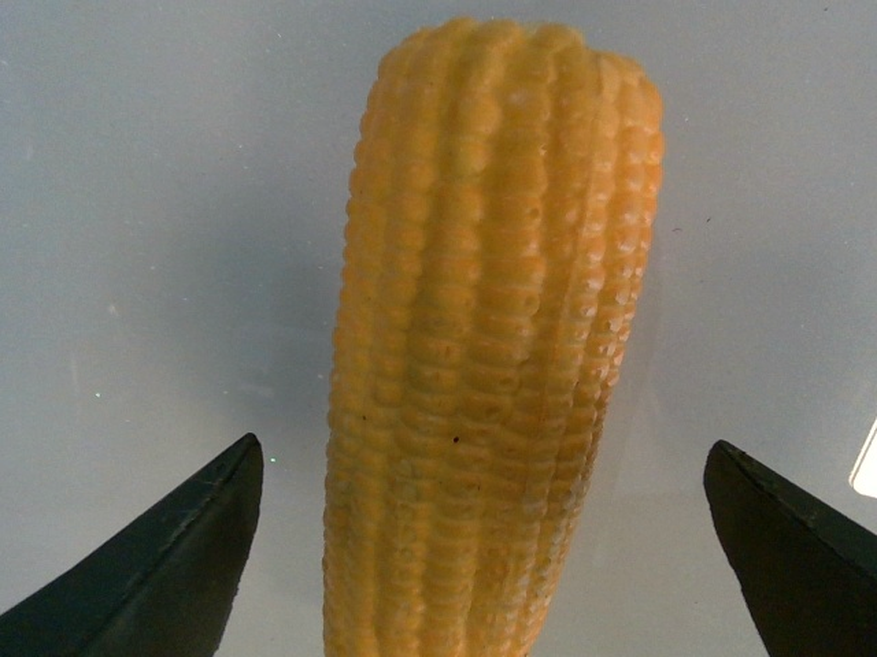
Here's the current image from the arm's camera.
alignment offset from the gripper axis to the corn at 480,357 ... Left by 2 mm, then up by 27 mm.
